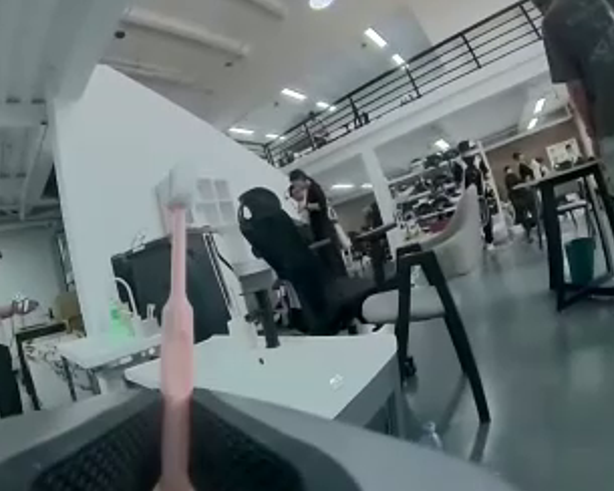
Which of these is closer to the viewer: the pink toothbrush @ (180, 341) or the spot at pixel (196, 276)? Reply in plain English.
Between the pink toothbrush @ (180, 341) and the spot at pixel (196, 276), the one more in the foreground is the pink toothbrush @ (180, 341).
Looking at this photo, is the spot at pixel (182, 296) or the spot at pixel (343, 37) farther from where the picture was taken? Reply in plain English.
Of the spot at pixel (182, 296) and the spot at pixel (343, 37), the one with the larger depth is the spot at pixel (343, 37).
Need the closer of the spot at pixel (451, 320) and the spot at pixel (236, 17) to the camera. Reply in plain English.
Between the spot at pixel (451, 320) and the spot at pixel (236, 17), the one closer to the camera is the spot at pixel (451, 320).
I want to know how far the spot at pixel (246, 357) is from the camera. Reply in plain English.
The estimated depth of the spot at pixel (246, 357) from the camera is 0.86 m.
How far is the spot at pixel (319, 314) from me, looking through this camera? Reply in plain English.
Seen from the camera, the spot at pixel (319, 314) lies at a depth of 1.52 m.
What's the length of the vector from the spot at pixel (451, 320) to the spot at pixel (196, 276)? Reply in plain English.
In the real scene, the spot at pixel (451, 320) and the spot at pixel (196, 276) are separated by 1.44 m, point to point.
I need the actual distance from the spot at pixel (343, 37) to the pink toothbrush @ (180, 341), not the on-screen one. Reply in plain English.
Measured in 3D, the distance from the spot at pixel (343, 37) to the pink toothbrush @ (180, 341) is 7.35 m.
